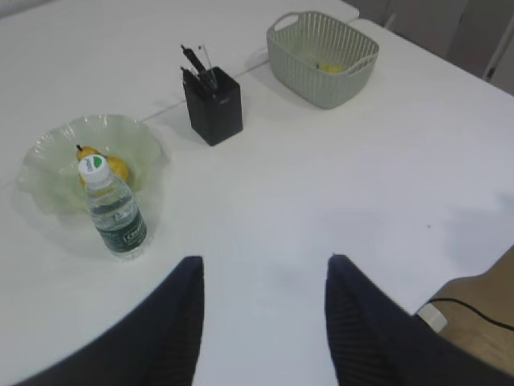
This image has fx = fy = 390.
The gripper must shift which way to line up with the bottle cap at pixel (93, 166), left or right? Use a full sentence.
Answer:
To bring the tool in line with the bottle cap at pixel (93, 166), nudge it left.
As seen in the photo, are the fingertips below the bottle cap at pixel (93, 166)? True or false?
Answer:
True.
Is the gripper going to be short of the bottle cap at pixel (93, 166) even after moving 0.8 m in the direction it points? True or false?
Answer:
false
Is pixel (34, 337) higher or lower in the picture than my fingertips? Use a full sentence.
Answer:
In the picture, pixel (34, 337) appears lower than the fingertips.
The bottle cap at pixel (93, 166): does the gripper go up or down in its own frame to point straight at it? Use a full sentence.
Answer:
In the gripper's frame, pointing straight at the bottle cap at pixel (93, 166) requires the gripper to move down.
